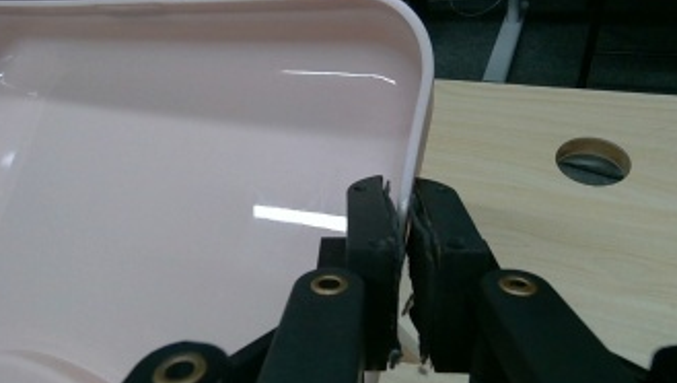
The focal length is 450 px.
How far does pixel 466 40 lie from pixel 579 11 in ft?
1.333

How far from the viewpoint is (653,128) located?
324 millimetres

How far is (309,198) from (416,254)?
0.255 ft

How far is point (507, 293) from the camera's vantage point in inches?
2.62

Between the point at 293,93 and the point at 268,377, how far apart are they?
13.1 cm

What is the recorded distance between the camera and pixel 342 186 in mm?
155

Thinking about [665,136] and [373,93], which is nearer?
[373,93]

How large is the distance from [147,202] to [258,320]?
7.2 centimetres

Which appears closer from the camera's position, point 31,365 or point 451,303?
point 451,303

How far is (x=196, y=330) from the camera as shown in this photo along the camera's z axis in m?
0.161

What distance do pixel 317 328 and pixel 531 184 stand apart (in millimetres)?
291

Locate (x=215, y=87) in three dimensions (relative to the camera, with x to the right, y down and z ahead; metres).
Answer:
(-0.050, -0.042, 0.183)

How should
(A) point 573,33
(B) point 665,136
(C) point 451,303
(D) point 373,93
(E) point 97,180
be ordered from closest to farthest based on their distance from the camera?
(C) point 451,303, (D) point 373,93, (E) point 97,180, (B) point 665,136, (A) point 573,33

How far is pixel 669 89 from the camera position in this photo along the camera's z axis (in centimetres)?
118.7

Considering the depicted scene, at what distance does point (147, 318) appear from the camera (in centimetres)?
17.1

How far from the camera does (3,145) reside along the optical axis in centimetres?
21.6

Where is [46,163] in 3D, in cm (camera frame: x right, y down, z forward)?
(-13.2, -1.3, 20.8)

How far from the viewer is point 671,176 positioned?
293mm

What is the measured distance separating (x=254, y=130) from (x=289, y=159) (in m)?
0.020

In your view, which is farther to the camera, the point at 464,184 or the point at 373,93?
the point at 464,184

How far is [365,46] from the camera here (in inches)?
5.95

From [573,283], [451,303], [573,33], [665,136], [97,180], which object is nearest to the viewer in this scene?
[451,303]

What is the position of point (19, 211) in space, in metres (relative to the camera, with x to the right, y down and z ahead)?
(-0.143, 0.009, 0.206)
